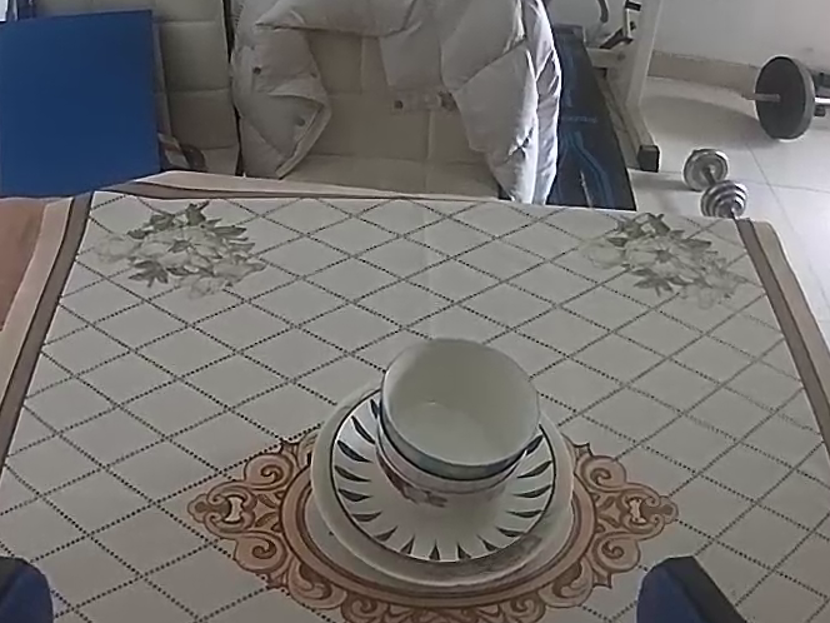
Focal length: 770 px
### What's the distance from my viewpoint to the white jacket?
Its depth is about 120 centimeters.

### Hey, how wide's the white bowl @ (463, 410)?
11 centimeters or so.

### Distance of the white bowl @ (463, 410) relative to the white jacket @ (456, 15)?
Straight line: 90 centimeters.

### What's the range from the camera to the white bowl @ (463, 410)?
Roughly 54 centimeters from the viewpoint.

